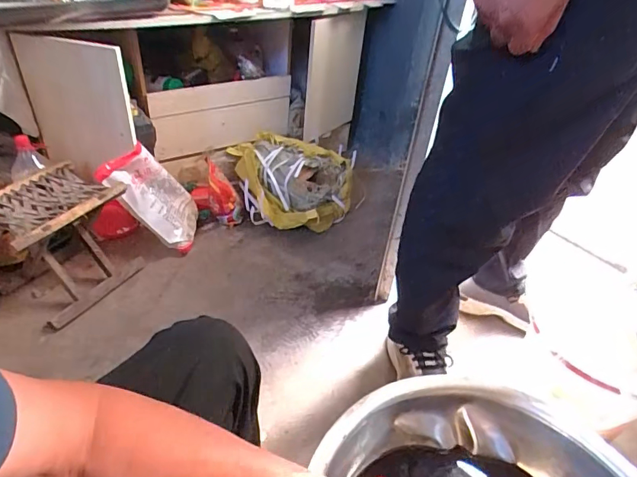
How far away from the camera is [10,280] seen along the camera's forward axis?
1.037m

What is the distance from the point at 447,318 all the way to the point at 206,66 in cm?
102.8

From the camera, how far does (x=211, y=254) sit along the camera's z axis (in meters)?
1.233

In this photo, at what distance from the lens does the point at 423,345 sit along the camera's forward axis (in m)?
0.901

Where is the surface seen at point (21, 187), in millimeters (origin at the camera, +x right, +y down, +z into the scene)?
(-667, -114, 961)

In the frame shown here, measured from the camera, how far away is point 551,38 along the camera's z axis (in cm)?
52.8

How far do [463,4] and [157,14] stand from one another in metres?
0.651

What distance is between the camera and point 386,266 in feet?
3.650

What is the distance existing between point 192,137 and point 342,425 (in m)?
1.084

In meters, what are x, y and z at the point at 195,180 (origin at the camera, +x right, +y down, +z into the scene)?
(-0.394, -0.184, 1.396)

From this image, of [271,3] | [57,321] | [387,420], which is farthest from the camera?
[271,3]

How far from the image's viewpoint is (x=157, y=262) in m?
1.168

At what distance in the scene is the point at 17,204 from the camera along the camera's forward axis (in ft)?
3.028

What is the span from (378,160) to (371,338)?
0.808 metres

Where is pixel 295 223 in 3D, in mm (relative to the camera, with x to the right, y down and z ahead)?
(-68, -43, 1283)

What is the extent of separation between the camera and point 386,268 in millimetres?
1114

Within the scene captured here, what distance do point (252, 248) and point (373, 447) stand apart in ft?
2.666

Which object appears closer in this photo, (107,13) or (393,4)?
(107,13)

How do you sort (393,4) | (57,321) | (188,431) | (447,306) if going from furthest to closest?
(393,4)
(57,321)
(447,306)
(188,431)

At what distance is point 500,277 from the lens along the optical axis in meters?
1.023

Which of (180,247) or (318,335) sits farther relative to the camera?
(180,247)

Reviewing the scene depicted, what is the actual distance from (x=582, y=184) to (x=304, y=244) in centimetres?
69.1

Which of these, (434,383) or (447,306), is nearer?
(434,383)
